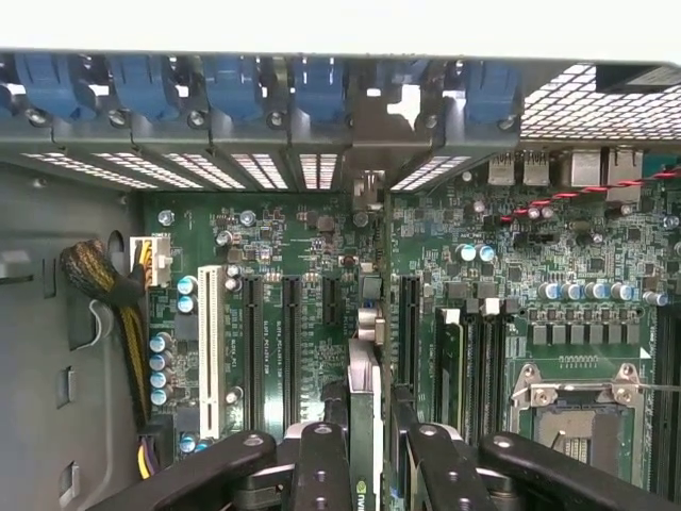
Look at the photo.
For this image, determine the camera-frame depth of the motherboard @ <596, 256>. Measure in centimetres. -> 22.6 cm
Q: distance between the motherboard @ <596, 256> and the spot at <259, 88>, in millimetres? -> 206 mm
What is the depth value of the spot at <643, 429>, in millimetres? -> 231 mm
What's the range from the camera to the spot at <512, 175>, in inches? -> 8.1 in
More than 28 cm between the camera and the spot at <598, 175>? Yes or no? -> no
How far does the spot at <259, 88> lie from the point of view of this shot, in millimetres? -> 99 mm
